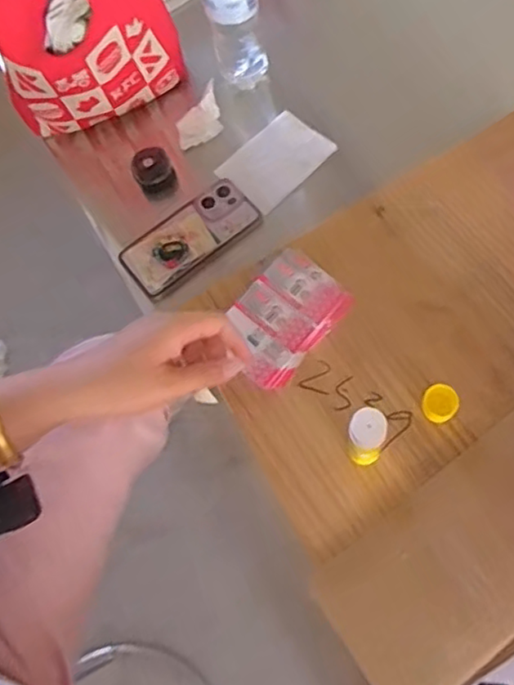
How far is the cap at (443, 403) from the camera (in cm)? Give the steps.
Edge pixels: (440, 383), (440, 425)
Actual span across the line of sight ≈ 3.9 cm
Apparent span = 425 - 383 = 42 px
Focal length ≈ 620 px
Depth = focal length × actual span / apparent span = 620 × 3.9 / 42 = 57.6 cm
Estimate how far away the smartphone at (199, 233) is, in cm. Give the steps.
Edge pixels: (134, 282), (245, 195)
Actual span across the line of sight ≈ 16.5 cm
Apparent span = √((245 - 134)² + (282 - 195)²) = 141 px
Depth = focal length × actual span / apparent span = 620 × 16.5 / 141 = 72.6 cm
